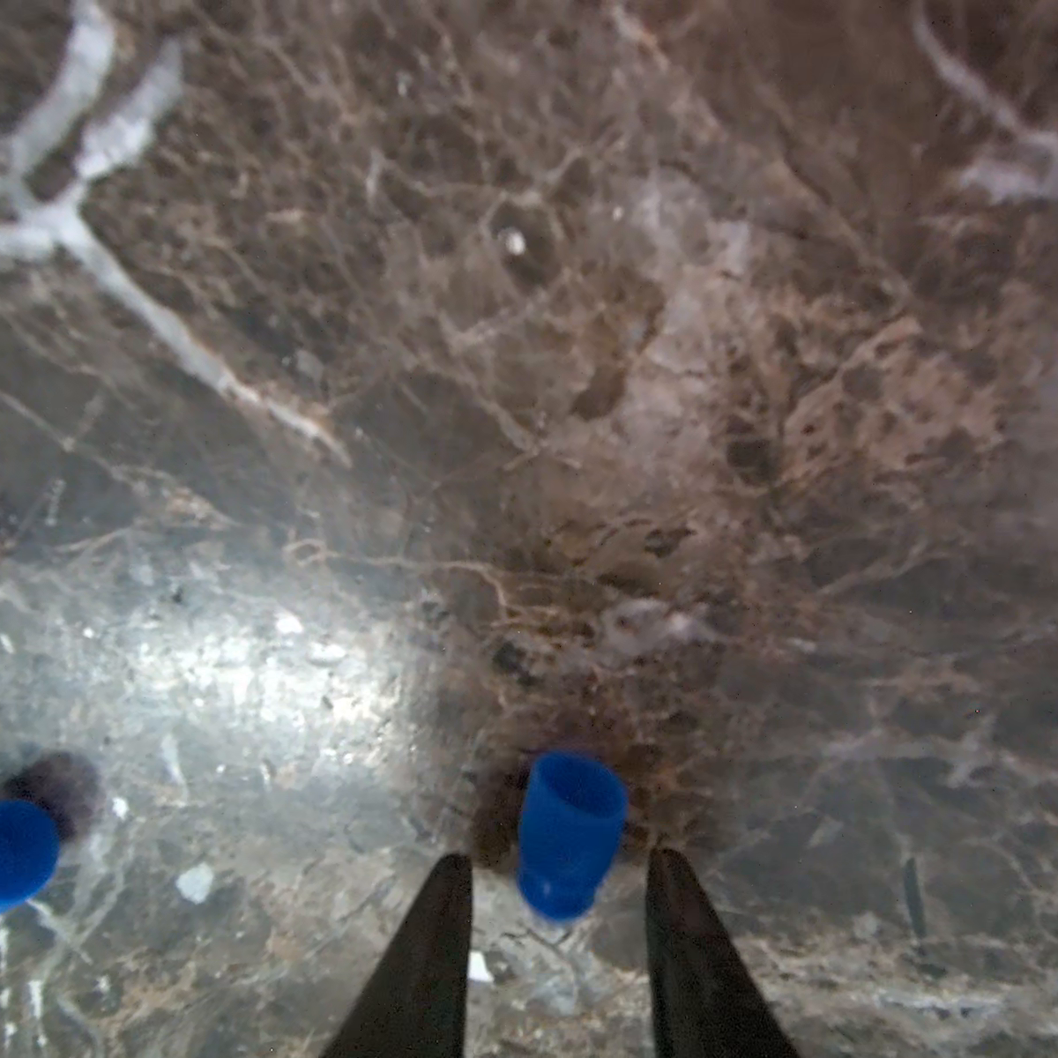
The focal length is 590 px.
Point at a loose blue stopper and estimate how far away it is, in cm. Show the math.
Pixel: (572, 830)
Endpoints: (517, 826), (618, 850)
Apparent size = √((618 − 517)² + (850 − 826)²) = 104 px
Physical size ≈ 1.5 cm
Distance = focal length × physical size ÷ apparent size = 590 × 1.5 ÷ 104 = 8.5 cm
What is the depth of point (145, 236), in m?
0.078
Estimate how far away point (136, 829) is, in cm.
10.1
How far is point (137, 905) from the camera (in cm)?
10.5
